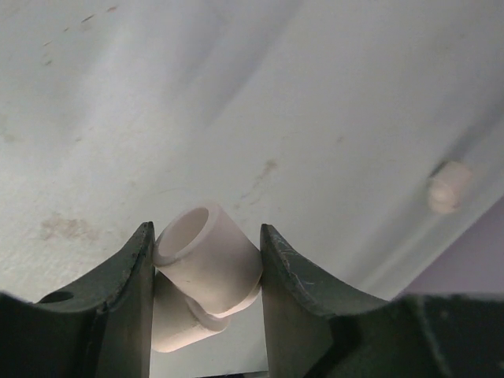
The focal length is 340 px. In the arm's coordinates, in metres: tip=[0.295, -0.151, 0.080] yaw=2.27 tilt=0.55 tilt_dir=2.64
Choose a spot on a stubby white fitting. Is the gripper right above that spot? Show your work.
Stubby white fitting: at (205, 253)
Spot straight below the gripper: (213, 230)
Error right in the picture ~ -0.014 m
Error up in the picture ~ 0.013 m, ignoring height (the point only appears below the landing spot because of the viewpoint)
Picture right, in the arm's axes = (cos(yaw), sin(yaw)) = (cos(2.27), sin(2.27)) = (-0.644, 0.765)
Picture up, in the arm's axes = (-sin(yaw), cos(yaw)) = (-0.765, -0.644)
Move = error right * picture right + error up * picture up = -0.014 * (-0.644, 0.765) + 0.013 * (-0.765, -0.644) = (-0.001, -0.019) m
Goal = tip + move = (0.295, -0.151) + (-0.001, -0.019) = (0.294, -0.170) m
Length of the move = sqrt((-0.001)**2 + (-0.019)**2) = 0.019 m
Lined up (within 0.02 m)? 0.019 < 0.02, so yes
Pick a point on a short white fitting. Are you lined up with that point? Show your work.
Short white fitting: at (449, 181)
Spot straight below the gripper: (213, 230)
Error right in the picture ~ 0.345 m
Error up in the picture ~ -0.137 m, ignoring height (the point only appears above the landing spot because of the viewpoint)
Picture right, in the arm's axes = (cos(yaw), sin(yaw)) = (cos(2.27), sin(2.27)) = (-0.644, 0.765)
Picture up, in the arm's axes = (-sin(yaw), cos(yaw)) = (-0.765, -0.644)
Move = error right * picture right + error up * picture up = 0.345 * (-0.644, 0.765) + (-0.137) * (-0.765, -0.644) = (-0.117, 0.352) m
Goal = tip + move = (0.295, -0.151) + (-0.117, 0.352) = (0.178, 0.201) m
Length of the move = sqrt((-0.117)**2 + 0.352**2) = 0.371 m
Lined up (within 0.02 m)? 0.371 >= 0.02, so no
